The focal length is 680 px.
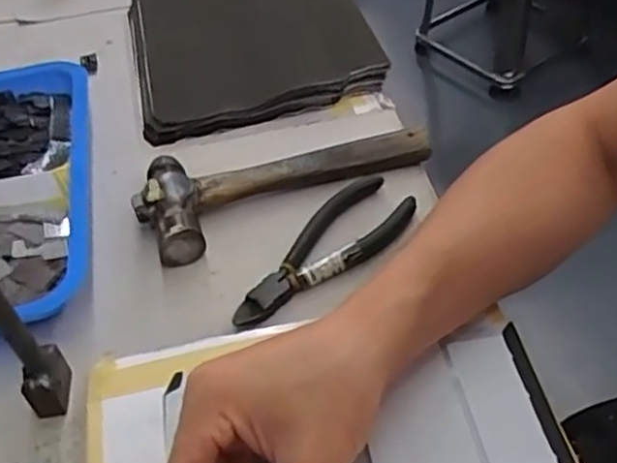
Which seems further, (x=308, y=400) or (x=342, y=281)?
(x=342, y=281)

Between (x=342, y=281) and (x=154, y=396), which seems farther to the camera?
(x=342, y=281)

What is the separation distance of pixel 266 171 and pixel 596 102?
22.0 cm

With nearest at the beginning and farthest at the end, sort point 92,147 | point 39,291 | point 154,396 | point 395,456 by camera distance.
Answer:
point 395,456 → point 154,396 → point 39,291 → point 92,147

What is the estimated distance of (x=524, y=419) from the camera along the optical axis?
0.353m

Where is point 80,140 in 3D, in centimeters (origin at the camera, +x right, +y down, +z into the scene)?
(-16.9, -6.7, 51.1)

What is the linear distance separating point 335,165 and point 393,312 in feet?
0.615

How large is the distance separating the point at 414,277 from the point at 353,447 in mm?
90

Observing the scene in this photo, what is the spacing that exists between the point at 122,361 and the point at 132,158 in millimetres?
187

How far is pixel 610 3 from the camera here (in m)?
1.739

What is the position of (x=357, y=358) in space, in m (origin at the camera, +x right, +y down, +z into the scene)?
(0.022, 0.058, 0.311)

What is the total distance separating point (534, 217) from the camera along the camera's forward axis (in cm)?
38.5

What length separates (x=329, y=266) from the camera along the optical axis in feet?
1.426

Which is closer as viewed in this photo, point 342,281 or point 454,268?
point 454,268

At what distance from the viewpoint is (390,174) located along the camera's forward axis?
0.494m

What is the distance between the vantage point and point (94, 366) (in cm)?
40.2

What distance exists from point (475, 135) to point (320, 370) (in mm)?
1422

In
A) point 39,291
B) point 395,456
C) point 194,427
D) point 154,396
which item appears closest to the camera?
point 194,427

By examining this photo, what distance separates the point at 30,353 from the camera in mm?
364

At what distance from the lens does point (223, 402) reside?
0.293m

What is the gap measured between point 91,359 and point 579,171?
0.308 metres

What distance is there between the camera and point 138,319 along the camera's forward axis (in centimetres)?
43.5

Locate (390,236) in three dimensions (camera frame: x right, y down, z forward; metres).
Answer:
(0.055, 0.004, 0.454)
